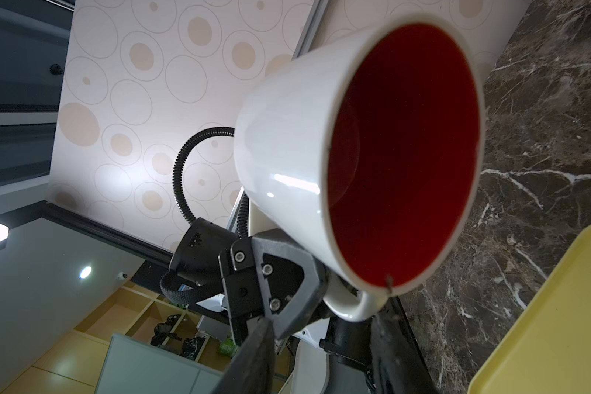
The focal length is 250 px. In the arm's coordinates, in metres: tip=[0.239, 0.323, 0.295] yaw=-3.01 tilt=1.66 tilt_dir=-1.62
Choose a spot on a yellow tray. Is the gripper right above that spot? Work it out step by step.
Yellow tray: at (588, 350)
Spot straight below the gripper: below the picture
Gap right in the picture ≈ 0.003 m
Gap up in the picture ≈ 0.106 m
Picture right, in the arm's axes = (cos(yaw), sin(yaw)) = (cos(-3.01), sin(-3.01)) = (-0.991, -0.131)
Picture up, in the arm's axes = (-sin(yaw), cos(yaw)) = (0.131, -0.991)
Move = gap right × picture right + gap up × picture up = 0.003 × (-0.991, -0.131) + 0.106 × (0.131, -0.991) = (0.011, -0.105) m
Target = tip + move = (0.239, 0.323) + (0.011, -0.105) = (0.250, 0.218) m
Distance to move = √(0.011² + (-0.105)²) = 0.106 m
Lined up (within 0.02 m)? 0.106 ≥ 0.02, so no
